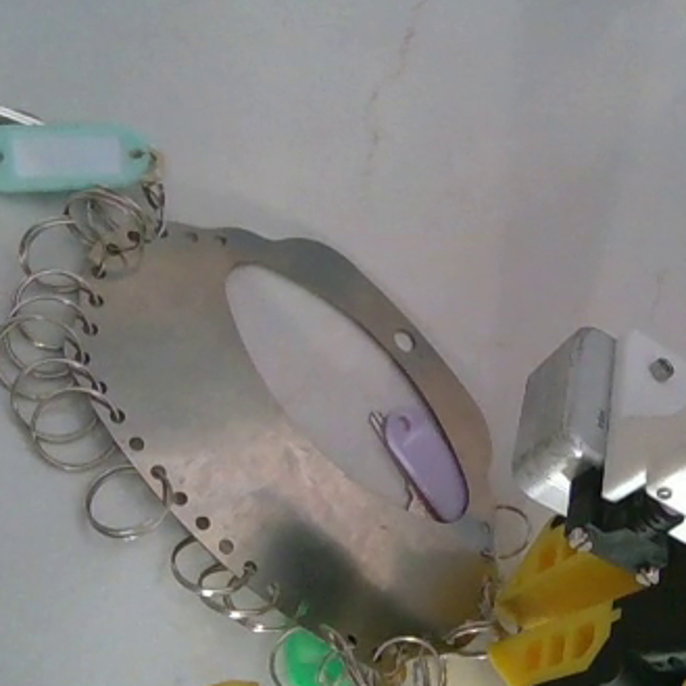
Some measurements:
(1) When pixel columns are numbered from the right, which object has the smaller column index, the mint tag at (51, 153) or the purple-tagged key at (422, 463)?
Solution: the purple-tagged key
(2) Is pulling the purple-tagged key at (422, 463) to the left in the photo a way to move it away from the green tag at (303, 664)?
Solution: no
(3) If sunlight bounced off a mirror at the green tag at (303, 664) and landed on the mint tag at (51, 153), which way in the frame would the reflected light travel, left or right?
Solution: left
